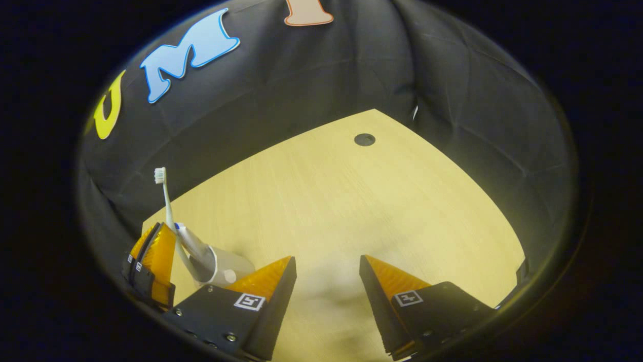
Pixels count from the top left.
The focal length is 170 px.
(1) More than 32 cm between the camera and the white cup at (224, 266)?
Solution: No
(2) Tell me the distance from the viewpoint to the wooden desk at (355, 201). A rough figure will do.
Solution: Approximately 31 cm
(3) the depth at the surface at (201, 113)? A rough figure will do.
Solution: Approximately 37 cm
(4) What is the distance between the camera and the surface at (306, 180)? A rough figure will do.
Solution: Approximately 38 cm
